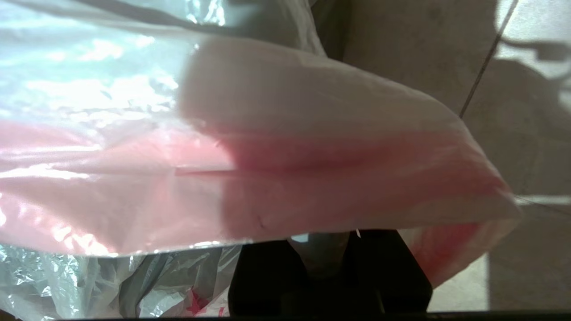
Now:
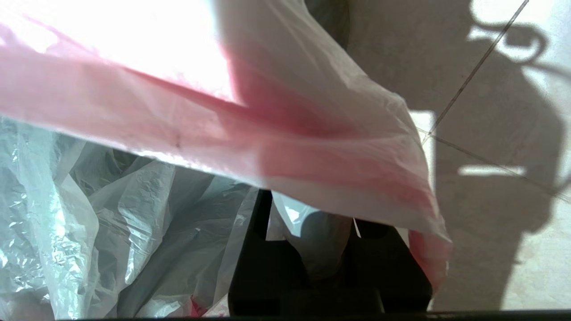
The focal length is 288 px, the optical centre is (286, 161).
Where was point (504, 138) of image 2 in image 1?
[510, 169]
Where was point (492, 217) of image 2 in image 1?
[520, 248]
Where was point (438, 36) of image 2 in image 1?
[423, 87]
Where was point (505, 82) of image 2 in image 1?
[496, 118]
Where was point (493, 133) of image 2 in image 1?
[498, 165]
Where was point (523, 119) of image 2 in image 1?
[523, 150]
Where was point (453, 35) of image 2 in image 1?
[435, 84]
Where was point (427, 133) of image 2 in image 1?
hidden
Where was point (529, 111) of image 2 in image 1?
[527, 142]
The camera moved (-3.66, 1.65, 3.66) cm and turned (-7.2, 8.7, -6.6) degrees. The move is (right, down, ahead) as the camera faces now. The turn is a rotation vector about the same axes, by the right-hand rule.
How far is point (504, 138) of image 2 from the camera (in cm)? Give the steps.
Match in image 1: (510, 169)
Lens distortion: small
Corrected for the turn = (510, 169) rotated by (7.2, -8.7, 6.6) degrees = (447, 155)
Shift in x = 447 - 504 = -57 px
Pixels from centre = 447 - 286 = 161 px
Depth = (focal length * move right - pixels from centre * move ahead) / shift = (288 * (-3.66) - 161 * 3.66) / (-57) = (-1054.08 - 589.26) / (-57) = -1643.34 / (-57) = 28.8 cm
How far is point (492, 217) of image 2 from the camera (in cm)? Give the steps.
Match in image 1: (520, 248)
Lens distortion: small
Corrected for the turn = (520, 248) rotated by (7.2, -8.7, 6.6) degrees = (441, 224)
Shift in x = 441 - 492 = -51 px
Pixels from centre = 441 - 286 = 155 px
Depth = (focal length * move right - pixels from centre * move ahead) / shift = (288 * (-3.66) - 155 * 3.66) / (-51) = (-1054.08 - 567.3) / (-51) = -1621.38 / (-51) = 31.8 cm
